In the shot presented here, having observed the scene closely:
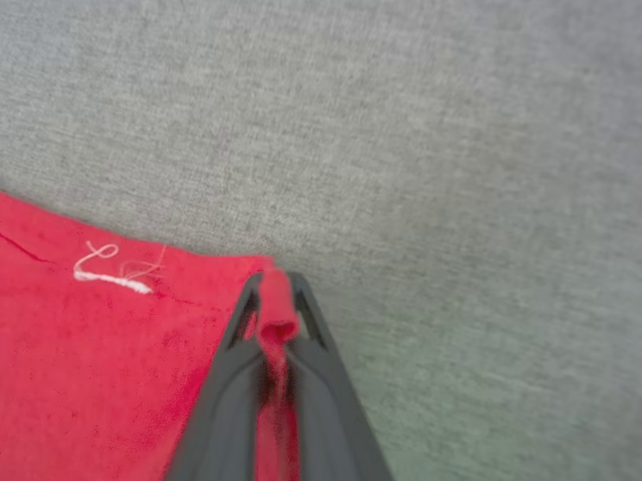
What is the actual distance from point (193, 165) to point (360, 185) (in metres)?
0.05

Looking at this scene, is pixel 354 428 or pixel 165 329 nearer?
pixel 354 428

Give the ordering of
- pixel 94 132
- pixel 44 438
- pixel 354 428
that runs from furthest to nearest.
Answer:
pixel 94 132, pixel 44 438, pixel 354 428

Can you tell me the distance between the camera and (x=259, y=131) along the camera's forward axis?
13.1cm

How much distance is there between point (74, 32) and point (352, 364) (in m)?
0.15

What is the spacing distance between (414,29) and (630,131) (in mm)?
68

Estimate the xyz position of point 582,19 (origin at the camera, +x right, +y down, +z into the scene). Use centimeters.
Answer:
(7.8, -6.6, 13.7)

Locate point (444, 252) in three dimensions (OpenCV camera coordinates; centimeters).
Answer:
(3.4, 0.3, 12.2)

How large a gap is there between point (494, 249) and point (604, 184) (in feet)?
0.12

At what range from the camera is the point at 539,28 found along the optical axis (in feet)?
0.45

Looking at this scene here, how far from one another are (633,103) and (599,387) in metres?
0.08

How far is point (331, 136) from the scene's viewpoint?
130 mm

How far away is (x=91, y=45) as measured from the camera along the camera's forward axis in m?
0.14

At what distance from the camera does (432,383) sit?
0.378ft

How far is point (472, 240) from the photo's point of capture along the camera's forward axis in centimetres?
12.2

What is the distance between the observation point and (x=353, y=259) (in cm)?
12.2

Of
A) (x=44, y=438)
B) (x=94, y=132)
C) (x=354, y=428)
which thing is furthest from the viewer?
(x=94, y=132)

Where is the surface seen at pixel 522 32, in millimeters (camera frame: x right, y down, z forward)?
(60, -63, 136)

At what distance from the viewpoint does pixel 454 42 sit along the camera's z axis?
136mm

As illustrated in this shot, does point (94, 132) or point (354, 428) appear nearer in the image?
point (354, 428)

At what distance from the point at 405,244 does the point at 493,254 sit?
2.3cm

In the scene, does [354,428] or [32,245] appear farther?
[32,245]

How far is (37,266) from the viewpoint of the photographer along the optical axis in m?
0.12
